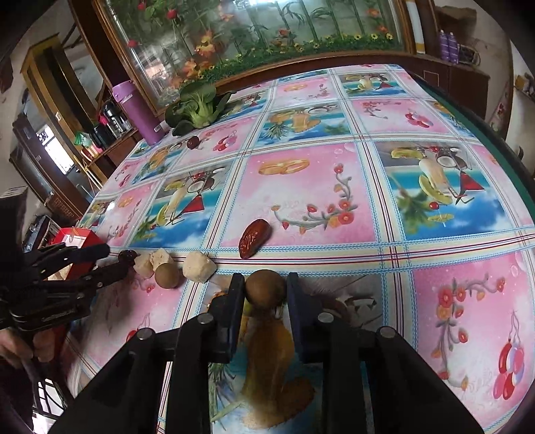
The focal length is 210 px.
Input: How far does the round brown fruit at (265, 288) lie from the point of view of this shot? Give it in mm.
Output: Somewhere near 112 mm.
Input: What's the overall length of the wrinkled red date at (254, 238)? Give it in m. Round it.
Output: Around 0.03 m long.
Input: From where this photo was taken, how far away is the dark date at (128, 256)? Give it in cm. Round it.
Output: Looks like 19 cm.
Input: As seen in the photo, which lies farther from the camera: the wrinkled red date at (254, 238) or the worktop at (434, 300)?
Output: Probably the wrinkled red date.
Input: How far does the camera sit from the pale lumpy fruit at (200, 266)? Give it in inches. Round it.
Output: The pale lumpy fruit at (200, 266) sits about 6 in away.
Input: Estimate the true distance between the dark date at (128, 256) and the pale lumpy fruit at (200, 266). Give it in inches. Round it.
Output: Approximately 4 in.
